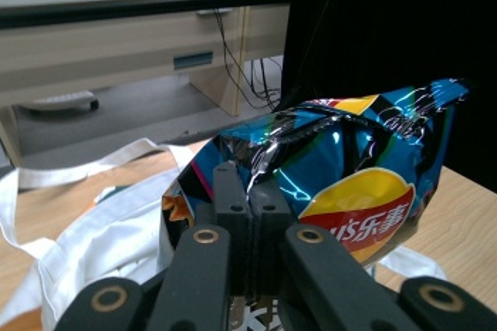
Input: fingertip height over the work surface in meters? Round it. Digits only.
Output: 0.22
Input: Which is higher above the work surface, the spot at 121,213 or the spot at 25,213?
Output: spot at 121,213
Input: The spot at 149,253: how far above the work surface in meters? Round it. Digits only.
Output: 0.03
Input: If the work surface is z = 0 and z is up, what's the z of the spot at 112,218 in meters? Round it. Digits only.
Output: 0.05
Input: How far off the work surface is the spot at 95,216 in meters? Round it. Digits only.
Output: 0.06
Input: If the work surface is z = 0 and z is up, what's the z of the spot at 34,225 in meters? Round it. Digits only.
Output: 0.00
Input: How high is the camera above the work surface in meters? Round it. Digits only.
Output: 0.30
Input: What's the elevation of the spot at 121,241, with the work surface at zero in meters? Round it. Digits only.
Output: 0.04
